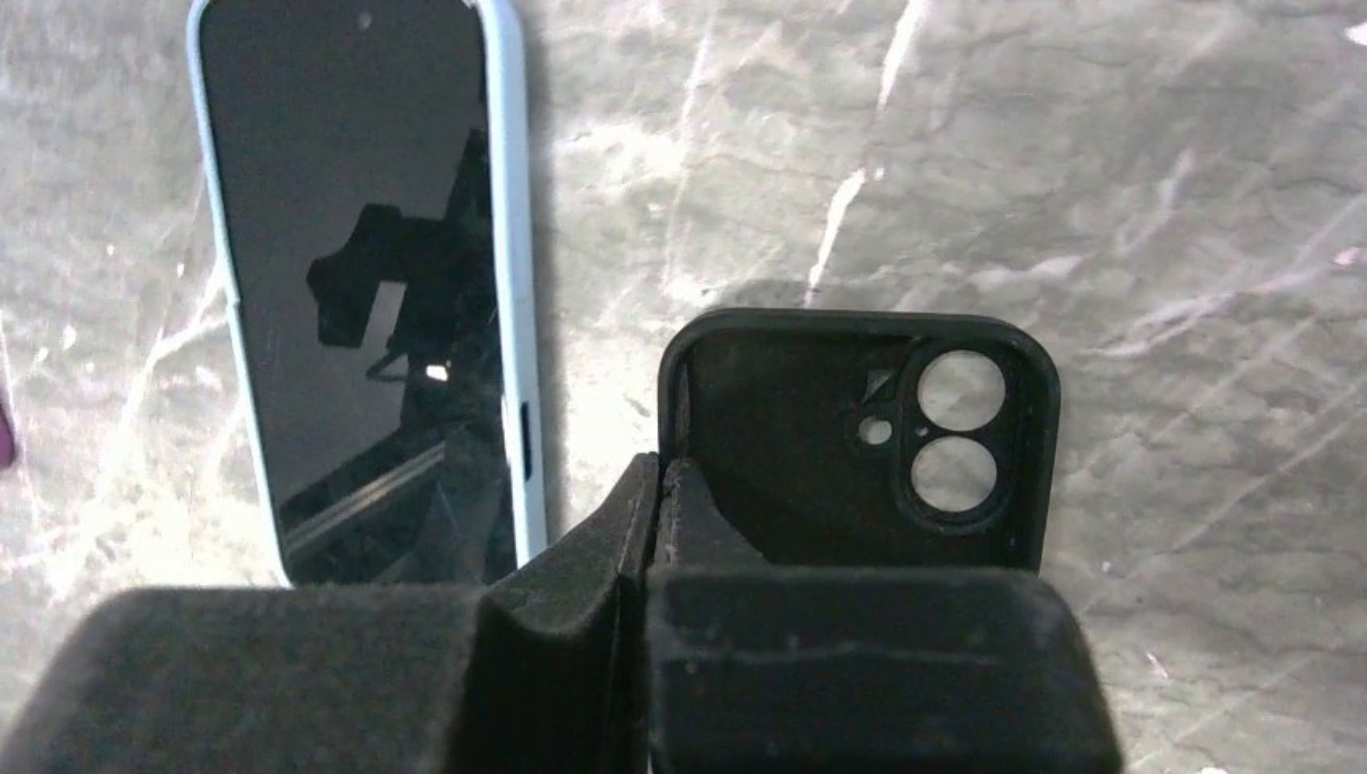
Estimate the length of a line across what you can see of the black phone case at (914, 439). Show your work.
Actual size ≈ 8.0 cm
Opposite edges: (660, 433), (1055, 443)
Size in pixels = √((1055 − 660)² + (443 − 433)²) = 395 px
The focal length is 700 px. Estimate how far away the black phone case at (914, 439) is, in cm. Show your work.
Distance = focal length × actual size / size in pixels = 700 × 8.0 / 395 = 14.2 cm
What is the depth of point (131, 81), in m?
0.170
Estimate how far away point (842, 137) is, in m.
0.134
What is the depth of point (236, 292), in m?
0.163
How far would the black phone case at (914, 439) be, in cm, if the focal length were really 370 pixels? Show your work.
Distance = focal length × actual size / size in pixels = 370 × 8.0 / 395 = 7.5 cm
